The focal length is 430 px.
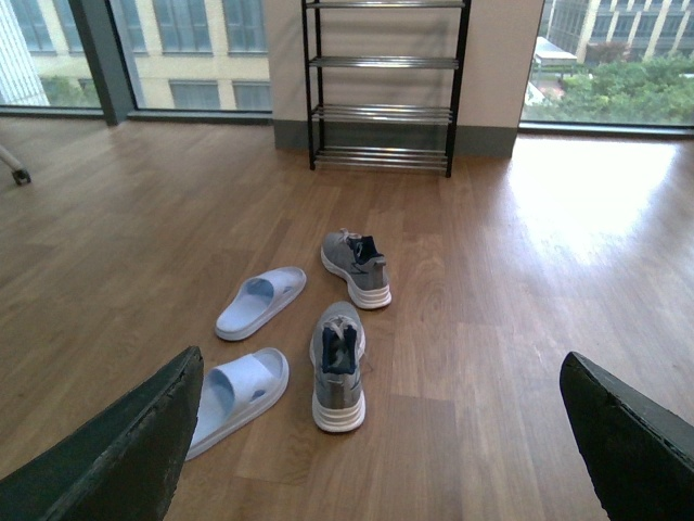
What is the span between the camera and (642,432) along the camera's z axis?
0.07 metres

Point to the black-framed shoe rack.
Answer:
(383,84)

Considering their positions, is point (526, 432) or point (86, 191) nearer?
point (526, 432)

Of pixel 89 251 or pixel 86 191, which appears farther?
pixel 86 191

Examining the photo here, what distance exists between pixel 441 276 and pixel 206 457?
24.87 inches

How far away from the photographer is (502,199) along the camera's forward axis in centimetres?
136.8

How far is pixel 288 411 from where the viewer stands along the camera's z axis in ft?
2.29

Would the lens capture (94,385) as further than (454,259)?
No

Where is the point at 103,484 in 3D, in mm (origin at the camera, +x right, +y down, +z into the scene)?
(-37, 33, 65)

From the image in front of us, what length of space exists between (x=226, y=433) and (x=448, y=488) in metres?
0.33

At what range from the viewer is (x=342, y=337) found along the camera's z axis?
0.67 m

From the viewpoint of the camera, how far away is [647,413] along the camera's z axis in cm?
7.7

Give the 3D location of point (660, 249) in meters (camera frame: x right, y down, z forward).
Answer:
(0.823, -0.044, 1.122)

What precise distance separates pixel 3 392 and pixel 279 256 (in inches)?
23.51

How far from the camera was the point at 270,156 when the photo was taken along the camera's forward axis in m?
1.68

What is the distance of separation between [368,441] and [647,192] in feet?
4.31

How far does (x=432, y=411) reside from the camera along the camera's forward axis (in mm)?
698

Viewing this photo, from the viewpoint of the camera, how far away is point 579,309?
0.91 metres
